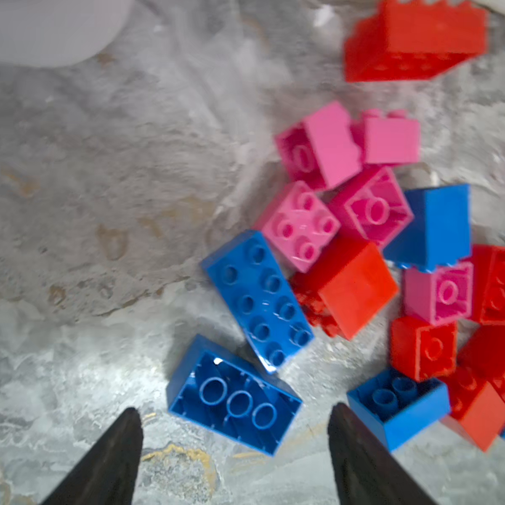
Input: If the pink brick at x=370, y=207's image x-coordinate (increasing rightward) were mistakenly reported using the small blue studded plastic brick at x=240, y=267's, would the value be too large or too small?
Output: too small
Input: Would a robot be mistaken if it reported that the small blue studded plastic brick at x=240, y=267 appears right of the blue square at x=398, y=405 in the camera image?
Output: yes
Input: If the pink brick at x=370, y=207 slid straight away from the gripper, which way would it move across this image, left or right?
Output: right
